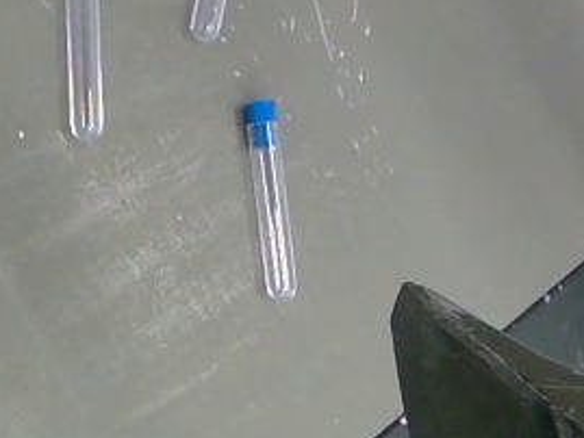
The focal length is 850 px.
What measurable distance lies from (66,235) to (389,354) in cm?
15.9

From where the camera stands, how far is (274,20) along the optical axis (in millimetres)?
376

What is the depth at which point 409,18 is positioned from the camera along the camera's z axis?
0.413 meters

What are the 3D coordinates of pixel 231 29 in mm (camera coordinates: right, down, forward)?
(-27, -82, 365)

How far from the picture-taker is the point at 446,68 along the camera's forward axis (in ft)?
1.385

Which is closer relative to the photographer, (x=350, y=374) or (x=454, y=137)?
(x=350, y=374)

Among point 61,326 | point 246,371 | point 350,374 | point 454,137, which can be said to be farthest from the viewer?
point 454,137

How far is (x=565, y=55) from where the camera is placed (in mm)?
461

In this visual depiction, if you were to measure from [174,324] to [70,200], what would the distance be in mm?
66

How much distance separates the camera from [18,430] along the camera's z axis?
31.0 centimetres

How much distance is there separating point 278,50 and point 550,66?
0.157m

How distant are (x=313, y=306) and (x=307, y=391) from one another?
3.6 cm

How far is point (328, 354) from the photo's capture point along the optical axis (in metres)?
0.379

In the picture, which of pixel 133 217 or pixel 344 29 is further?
pixel 344 29

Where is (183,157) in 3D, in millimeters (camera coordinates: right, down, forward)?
(-46, -26, 350)

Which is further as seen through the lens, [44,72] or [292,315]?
[292,315]

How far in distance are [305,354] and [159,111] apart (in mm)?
122

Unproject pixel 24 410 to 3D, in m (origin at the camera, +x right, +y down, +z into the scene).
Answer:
(-0.101, 0.073, 0.311)

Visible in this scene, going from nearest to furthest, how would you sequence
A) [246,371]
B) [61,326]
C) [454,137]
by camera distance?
[61,326]
[246,371]
[454,137]

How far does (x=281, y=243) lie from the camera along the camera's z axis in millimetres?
369

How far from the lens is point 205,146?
1.167ft

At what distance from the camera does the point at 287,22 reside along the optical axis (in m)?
0.379
